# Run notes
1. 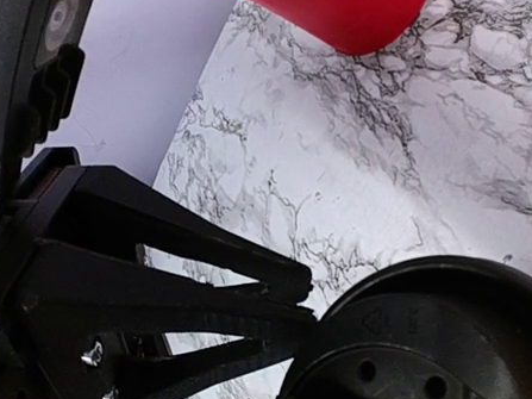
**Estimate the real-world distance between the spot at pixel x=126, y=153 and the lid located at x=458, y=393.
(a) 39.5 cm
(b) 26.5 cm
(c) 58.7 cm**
c

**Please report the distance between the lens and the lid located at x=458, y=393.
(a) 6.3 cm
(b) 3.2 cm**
a

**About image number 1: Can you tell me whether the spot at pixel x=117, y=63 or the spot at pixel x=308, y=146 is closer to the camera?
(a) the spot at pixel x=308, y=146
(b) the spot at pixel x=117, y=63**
a

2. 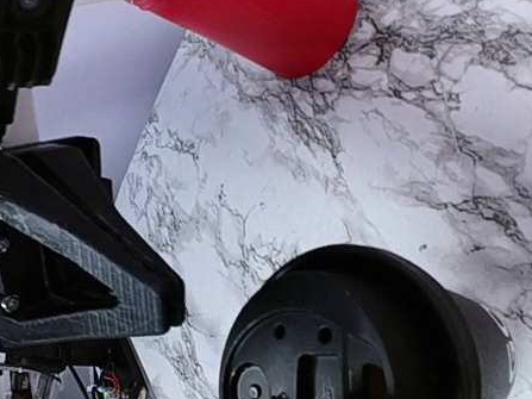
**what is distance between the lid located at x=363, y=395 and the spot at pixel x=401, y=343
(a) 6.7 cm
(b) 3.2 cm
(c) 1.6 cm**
c

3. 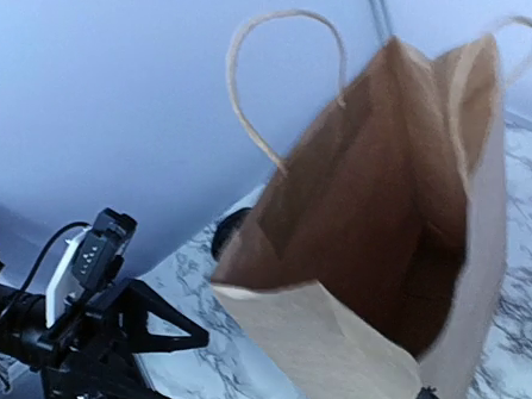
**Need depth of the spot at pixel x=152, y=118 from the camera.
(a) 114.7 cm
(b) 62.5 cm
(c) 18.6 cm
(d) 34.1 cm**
b

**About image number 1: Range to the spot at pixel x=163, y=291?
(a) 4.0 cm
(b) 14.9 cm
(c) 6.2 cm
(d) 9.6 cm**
d

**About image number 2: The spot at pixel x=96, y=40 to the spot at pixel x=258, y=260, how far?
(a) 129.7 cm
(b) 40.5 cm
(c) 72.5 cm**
b

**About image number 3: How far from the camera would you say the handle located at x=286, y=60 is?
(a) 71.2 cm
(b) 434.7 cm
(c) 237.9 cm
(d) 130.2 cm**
a

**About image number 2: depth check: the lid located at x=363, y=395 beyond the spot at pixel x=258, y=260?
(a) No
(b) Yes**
a

